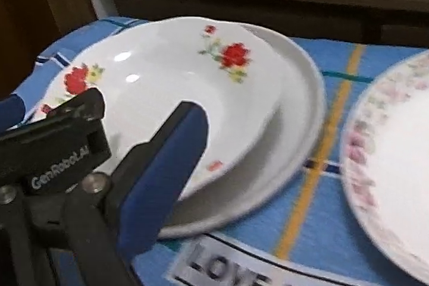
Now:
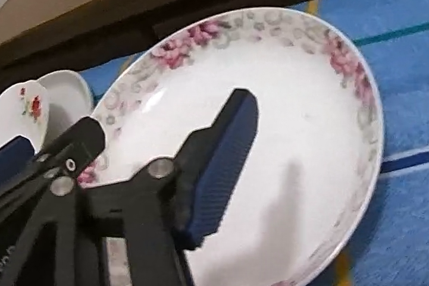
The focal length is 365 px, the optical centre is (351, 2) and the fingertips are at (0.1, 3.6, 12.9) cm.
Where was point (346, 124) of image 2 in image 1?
out of view
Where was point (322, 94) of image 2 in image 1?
out of view
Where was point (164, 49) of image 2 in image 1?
out of view
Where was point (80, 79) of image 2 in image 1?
[294, 46]
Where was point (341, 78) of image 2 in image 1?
out of view
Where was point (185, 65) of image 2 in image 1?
out of view
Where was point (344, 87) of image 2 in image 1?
out of view
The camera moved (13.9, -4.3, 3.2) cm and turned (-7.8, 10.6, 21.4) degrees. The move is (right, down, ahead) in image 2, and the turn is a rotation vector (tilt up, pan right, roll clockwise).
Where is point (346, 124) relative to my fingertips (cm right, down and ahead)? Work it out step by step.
Same point in image 1: out of view, so can't triangulate
Estimated depth ≈ 15.7 cm
Right of the camera ≈ -0.2 cm
Down from the camera ≈ 5.5 cm
Offset = (right, down, depth) - fingertips = (-0.2, 5.5, 15.7) - (0.1, 3.6, 12.9) = (-0.3, 1.9, 2.8) cm
Between the fingers? no
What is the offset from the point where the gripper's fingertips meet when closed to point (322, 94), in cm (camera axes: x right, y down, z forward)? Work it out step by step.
Same point in image 1: out of view, so can't triangulate
Estimated depth ≈ 17.6 cm
Right of the camera ≈ -1.5 cm
Down from the camera ≈ 4.6 cm
Offset = (right, down, depth) - fingertips = (-1.5, 4.6, 17.6) - (0.1, 3.6, 12.9) = (-1.6, 1.0, 4.7) cm
Between the fingers? no
